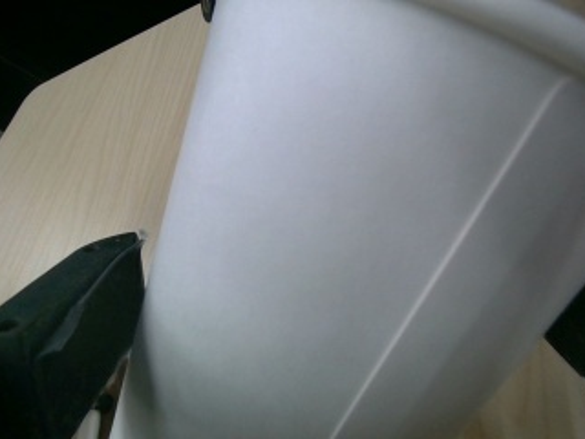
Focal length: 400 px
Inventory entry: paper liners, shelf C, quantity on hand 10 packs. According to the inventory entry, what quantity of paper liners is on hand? The quantity on hand is 10 packs.
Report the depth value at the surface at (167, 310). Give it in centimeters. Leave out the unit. 7.2
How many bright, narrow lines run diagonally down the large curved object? There is one such line.
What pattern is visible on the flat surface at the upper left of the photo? The surface shows a fine, light wood grain.
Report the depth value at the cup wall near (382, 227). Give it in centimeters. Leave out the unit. 5.6
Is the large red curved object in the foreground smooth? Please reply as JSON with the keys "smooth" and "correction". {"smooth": true, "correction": "The large curved object is white, not red."}
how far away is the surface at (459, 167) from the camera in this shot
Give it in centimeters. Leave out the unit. 5.2
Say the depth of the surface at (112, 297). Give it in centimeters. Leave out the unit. 7.3
